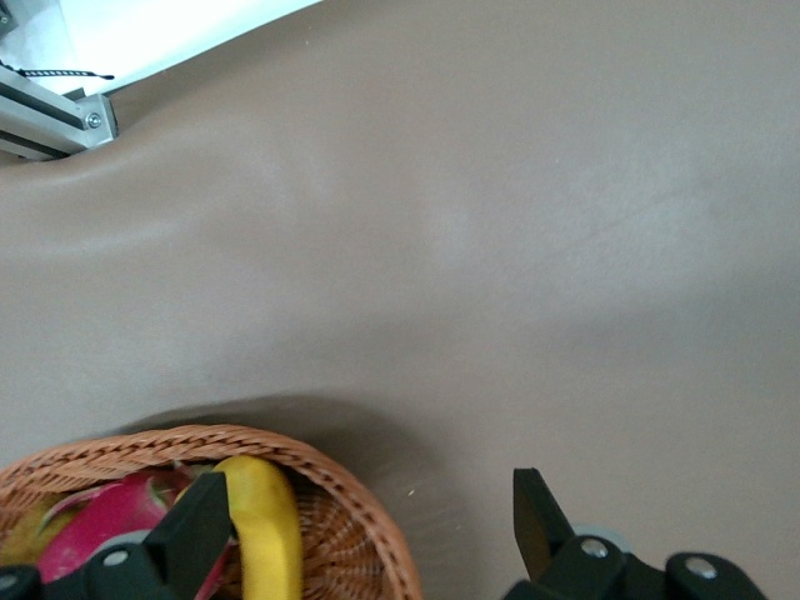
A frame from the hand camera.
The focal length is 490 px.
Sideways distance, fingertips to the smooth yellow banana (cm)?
7.3 centimeters to the left.
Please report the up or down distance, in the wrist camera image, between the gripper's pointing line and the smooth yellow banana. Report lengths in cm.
7.7 centimeters down.
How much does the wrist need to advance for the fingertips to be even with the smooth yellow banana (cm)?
11.9 centimeters.
